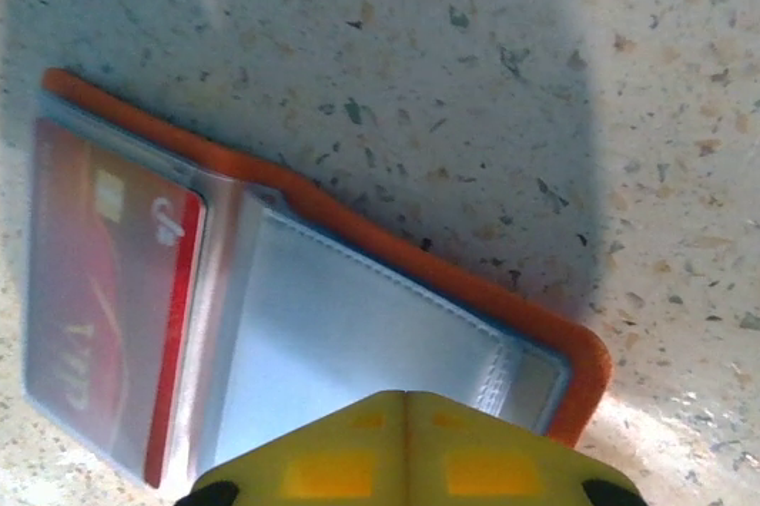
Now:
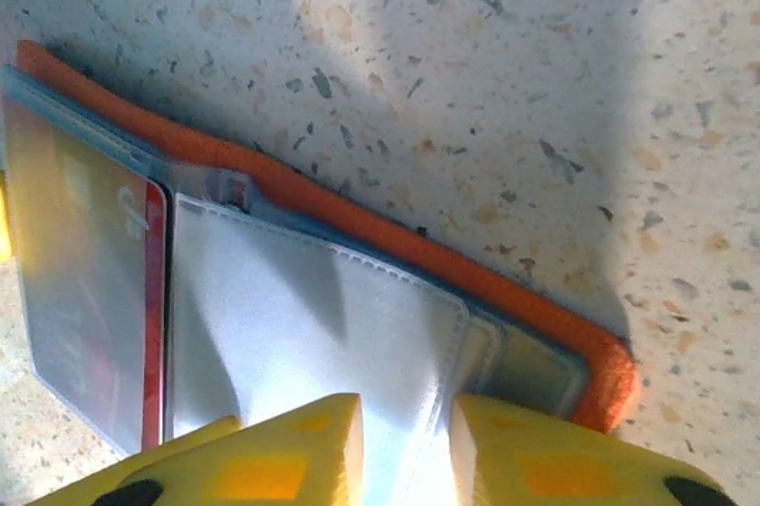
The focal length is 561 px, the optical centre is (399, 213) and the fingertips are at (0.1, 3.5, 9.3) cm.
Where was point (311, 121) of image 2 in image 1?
[338, 141]
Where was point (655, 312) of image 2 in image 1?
[610, 318]
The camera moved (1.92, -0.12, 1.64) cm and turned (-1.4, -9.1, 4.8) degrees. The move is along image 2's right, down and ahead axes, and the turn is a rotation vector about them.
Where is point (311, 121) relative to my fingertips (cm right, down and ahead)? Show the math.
In image 1: (338, 141)
Lens distortion: small
Without the rotation = (338, 141) rotated by (1.4, 9.1, -4.8) degrees = (421, 129)
Disparity in x = 421 - 311 = 110 px
Pixels from centre = 421 - 399 = 22 px
Depth = (focal length · move right - pixels from centre · move ahead) / disparity = (561 · 1.92 - 22 · 1.64) / 110 = (1077.12 - 36.08) / 110 = 1041.04 / 110 = 9.5 cm
Right of the camera = (x - centre x) · depth / focal length = (311 - 399) · 9.5 / 561 = -1.5 cm
Down from the camera = (y - centre y) · depth / focal length = (121 - 213) · 9.5 / 561 = -1.6 cm
From the fingertips = (right, down, depth) - fingertips = (-1.5, -1.6, 9.5) - (0.1, 3.5, 9.3) = (-1.6, -5.1, 0.2) cm
Would closing now pinch that exact spot? no
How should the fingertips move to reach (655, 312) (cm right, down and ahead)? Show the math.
In image 1: (610, 318)
Lens distortion: small
Without the rotation = (610, 318) rotated by (1.4, 9.1, -4.8) degrees = (726, 288)
Disparity in x = 726 - 655 = 71 px
Pixels from centre = 726 - 399 = 327 px
Depth = (focal length · move right - pixels from centre · move ahead) / disparity = (561 · 1.92 - 327 · 1.64) / 71 = (1077.12 - 536.28) / 71 = 540.84 / 71 = 7.6 cm
Right of the camera = (x - centre x) · depth / focal length = (655 - 399) · 7.6 / 561 = 3.5 cm
Down from the camera = (y - centre y) · depth / focal length = (312 - 213) · 7.6 / 561 = 1.3 cm
From the fingertips = (right, down, depth) - fingertips = (3.5, 1.3, 7.6) - (0.1, 3.5, 9.3) = (3.4, -2.2, -1.7) cm
Would closing now pinch that exact spot? no
